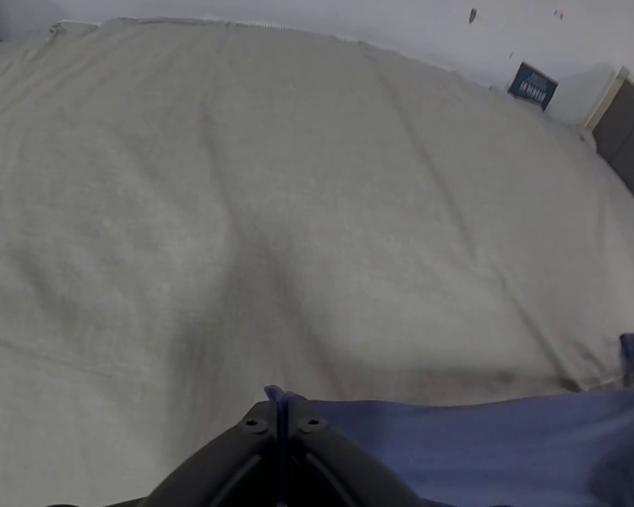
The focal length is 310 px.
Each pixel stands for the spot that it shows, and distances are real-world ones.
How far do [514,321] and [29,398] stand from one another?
0.407m

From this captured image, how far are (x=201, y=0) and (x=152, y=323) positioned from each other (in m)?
0.916

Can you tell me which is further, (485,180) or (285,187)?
(485,180)

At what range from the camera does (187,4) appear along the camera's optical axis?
0.654 meters

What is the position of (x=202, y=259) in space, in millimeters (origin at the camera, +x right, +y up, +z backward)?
(-86, -4, -223)

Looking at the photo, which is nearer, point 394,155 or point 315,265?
point 315,265

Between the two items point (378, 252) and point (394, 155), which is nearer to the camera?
point (378, 252)

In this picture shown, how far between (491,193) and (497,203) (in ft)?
0.059

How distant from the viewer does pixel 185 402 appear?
0.166 meters

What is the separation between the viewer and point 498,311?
0.266m

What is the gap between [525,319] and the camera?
270mm

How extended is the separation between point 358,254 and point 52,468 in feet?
0.917

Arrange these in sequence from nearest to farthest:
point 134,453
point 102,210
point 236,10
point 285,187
1. point 134,453
2. point 102,210
3. point 285,187
4. point 236,10

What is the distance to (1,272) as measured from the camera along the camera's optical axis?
0.169 meters

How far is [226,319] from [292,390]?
6.5cm

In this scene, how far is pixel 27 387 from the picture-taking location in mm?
135

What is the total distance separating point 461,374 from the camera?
8.77 inches

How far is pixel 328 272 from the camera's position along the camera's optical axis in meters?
0.244

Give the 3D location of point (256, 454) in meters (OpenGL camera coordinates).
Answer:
(-0.015, -0.053, -0.070)

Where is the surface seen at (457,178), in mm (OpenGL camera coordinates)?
(181, 96, -372)

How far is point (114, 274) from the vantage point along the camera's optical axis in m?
0.199

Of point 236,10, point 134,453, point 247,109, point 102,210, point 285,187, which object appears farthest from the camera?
point 236,10

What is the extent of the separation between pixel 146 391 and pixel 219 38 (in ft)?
2.085
